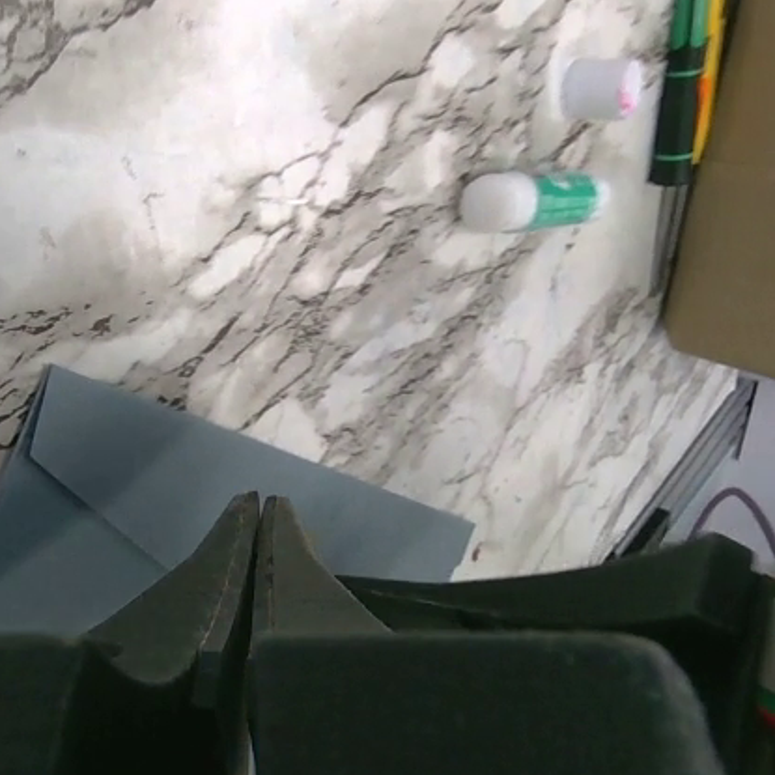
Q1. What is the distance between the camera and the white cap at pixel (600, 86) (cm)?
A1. 25 centimeters

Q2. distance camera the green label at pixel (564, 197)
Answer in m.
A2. 0.24 meters

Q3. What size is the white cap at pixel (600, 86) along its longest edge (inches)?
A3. 1 inch

